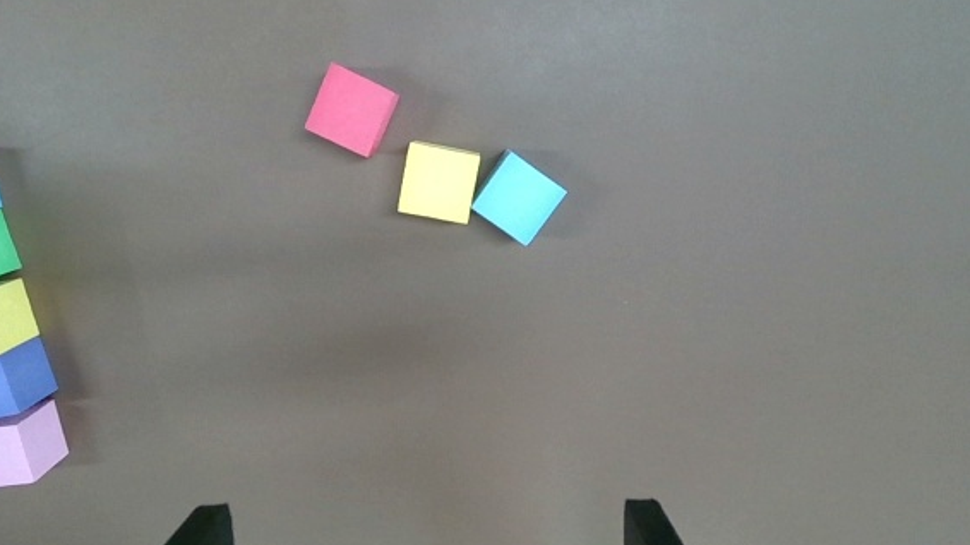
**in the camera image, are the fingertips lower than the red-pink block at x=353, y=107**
Yes

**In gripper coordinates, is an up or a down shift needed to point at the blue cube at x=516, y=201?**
Up

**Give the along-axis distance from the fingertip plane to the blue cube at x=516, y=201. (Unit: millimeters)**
423 millimeters

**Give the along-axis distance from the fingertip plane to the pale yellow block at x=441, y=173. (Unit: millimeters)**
419 millimeters

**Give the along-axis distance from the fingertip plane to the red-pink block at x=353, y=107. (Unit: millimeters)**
414 millimeters

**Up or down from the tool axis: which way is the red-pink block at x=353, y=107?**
Up

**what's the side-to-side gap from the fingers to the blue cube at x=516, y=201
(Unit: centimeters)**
Right 5.2 centimeters

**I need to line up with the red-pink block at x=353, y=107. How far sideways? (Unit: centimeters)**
Left 8.6 centimeters

